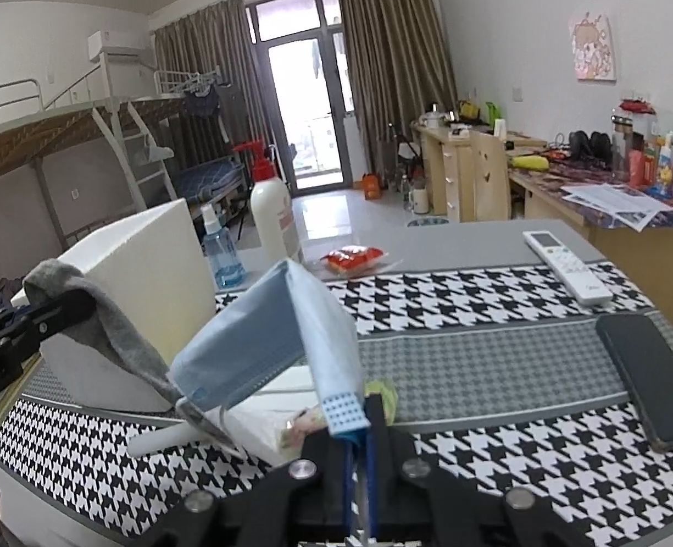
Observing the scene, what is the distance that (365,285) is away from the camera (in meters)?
0.43

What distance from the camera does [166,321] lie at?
305 mm

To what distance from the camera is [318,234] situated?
2780 millimetres

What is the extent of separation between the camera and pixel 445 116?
262.5cm

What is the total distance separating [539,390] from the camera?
228 mm

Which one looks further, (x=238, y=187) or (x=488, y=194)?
(x=238, y=187)

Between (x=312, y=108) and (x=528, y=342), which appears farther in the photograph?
(x=312, y=108)

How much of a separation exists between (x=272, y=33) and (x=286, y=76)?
630 millimetres

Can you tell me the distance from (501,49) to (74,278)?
2.64m

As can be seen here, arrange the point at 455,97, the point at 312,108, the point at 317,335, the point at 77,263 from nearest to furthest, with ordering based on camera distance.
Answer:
the point at 317,335 → the point at 77,263 → the point at 455,97 → the point at 312,108

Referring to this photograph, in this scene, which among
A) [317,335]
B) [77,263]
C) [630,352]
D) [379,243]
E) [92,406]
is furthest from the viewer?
[379,243]

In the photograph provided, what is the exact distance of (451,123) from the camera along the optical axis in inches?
101.39

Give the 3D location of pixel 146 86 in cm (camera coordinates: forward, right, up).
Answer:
(316.6, -231.7, 235.5)

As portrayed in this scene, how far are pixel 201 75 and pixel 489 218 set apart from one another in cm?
306.3

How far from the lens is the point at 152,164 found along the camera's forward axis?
1.97 metres

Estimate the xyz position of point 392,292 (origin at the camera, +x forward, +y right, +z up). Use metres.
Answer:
(0.403, 0.067, -0.022)

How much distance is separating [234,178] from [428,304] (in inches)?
138.68

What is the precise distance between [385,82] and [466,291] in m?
3.59

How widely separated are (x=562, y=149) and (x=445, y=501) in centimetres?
151.9

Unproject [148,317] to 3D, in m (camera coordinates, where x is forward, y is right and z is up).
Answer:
(0.277, -0.176, -0.035)

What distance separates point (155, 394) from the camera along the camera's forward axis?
271 mm

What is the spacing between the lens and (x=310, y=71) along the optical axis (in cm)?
345.5

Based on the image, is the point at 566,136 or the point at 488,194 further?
the point at 566,136
